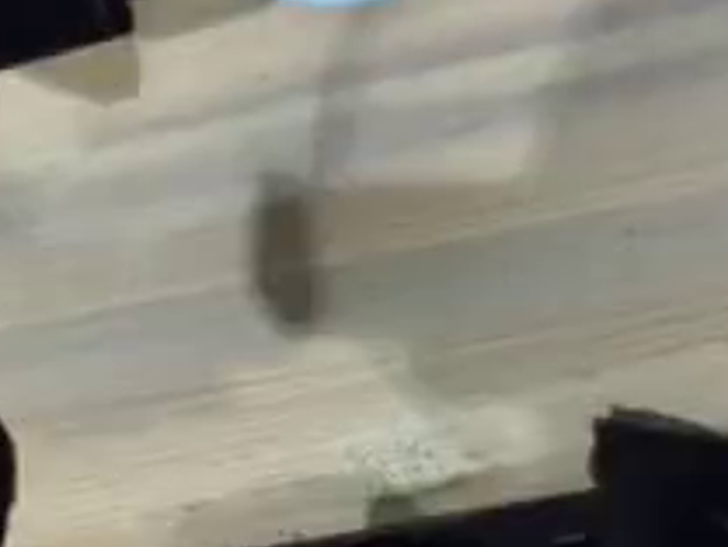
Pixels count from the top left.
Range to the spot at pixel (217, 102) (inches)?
about 16.9 in
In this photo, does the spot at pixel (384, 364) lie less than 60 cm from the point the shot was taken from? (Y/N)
Y
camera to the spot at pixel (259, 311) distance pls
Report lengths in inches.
about 17.4 in
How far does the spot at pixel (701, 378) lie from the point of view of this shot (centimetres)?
about 44.3 cm
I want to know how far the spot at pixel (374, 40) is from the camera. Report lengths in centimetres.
about 42.5 cm
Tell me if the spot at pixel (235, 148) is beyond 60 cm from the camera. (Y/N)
N
